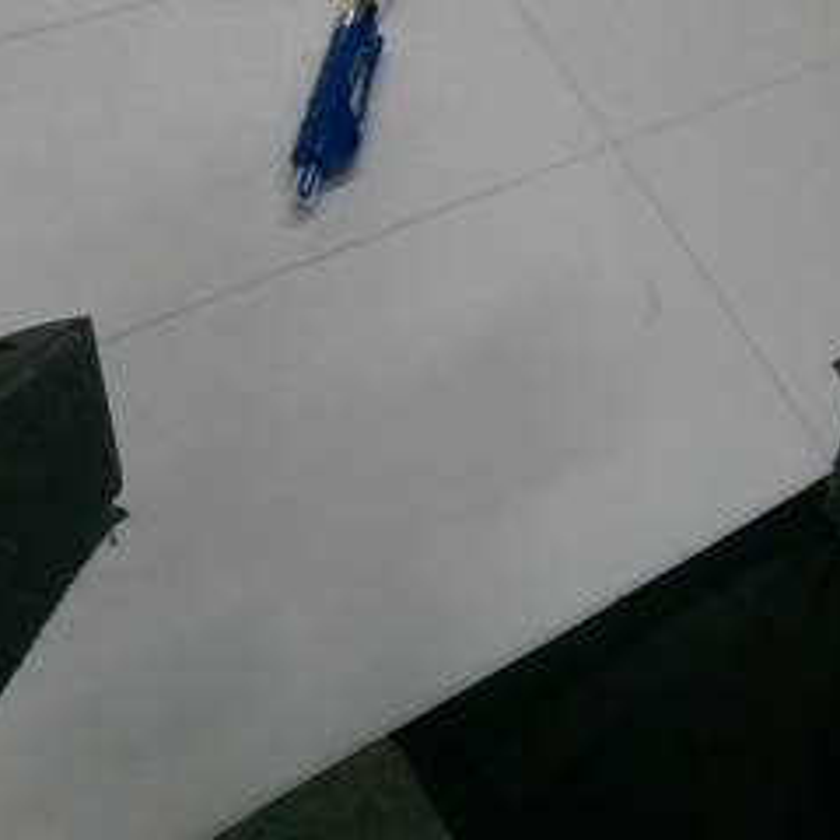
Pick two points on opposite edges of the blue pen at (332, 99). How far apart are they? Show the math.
Real size ≈ 1.5 cm
Edges: (312, 92), (365, 110)
Size in pixels = √((365 − 312)² + (110 − 92)²) = 56 px
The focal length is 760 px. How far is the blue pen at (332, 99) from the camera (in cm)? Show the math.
Distance from the camera = focal length × real size ÷ size in pixels = 760 × 1.5 ÷ 56 = 20.4 cm
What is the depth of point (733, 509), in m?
0.186
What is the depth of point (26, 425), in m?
0.073
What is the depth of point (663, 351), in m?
0.198
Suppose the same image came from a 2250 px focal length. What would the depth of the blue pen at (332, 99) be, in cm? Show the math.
Distance from the camera = focal length × real size ÷ size in pixels = 2250 × 1.5 ÷ 56 = 60.3 cm
